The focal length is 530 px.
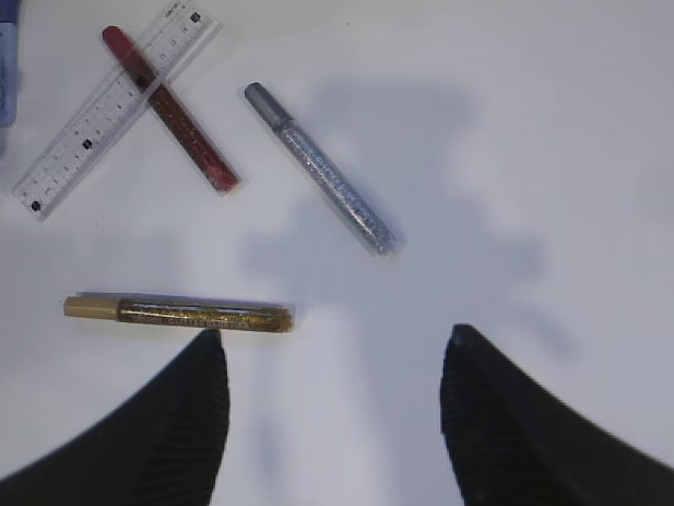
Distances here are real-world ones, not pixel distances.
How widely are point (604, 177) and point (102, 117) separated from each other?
0.296 m

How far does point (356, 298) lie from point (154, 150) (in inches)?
6.02

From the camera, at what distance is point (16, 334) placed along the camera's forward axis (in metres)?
0.321

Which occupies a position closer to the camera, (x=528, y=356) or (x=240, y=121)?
(x=528, y=356)

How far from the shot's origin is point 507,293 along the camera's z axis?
0.297 meters

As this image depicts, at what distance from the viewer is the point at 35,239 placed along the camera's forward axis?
327 millimetres

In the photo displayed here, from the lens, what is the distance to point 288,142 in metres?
0.309

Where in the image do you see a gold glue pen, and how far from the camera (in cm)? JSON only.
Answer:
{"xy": [182, 312], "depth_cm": 30.2}

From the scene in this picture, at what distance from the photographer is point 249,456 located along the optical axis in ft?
0.986

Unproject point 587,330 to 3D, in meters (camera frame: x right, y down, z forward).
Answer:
(0.134, 0.041, 0.291)

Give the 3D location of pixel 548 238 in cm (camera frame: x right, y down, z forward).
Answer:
(11.7, -0.8, 29.9)

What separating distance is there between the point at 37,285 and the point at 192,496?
275 mm

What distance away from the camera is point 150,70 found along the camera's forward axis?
1.050 feet

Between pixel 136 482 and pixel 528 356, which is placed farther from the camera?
pixel 528 356

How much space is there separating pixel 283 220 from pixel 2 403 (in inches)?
7.63

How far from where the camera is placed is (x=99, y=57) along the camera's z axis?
0.338 m

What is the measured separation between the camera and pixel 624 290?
0.292 metres
